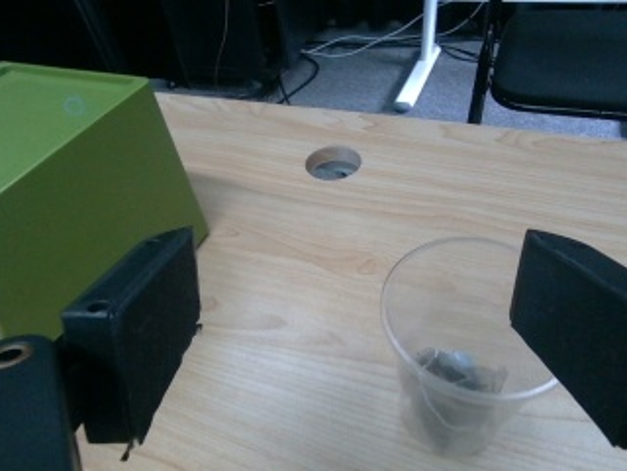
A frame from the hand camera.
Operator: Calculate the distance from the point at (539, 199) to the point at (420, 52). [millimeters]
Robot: 1674 millimetres
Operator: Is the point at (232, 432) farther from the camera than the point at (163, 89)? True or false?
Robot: false
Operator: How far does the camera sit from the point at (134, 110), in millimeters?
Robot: 238 millimetres
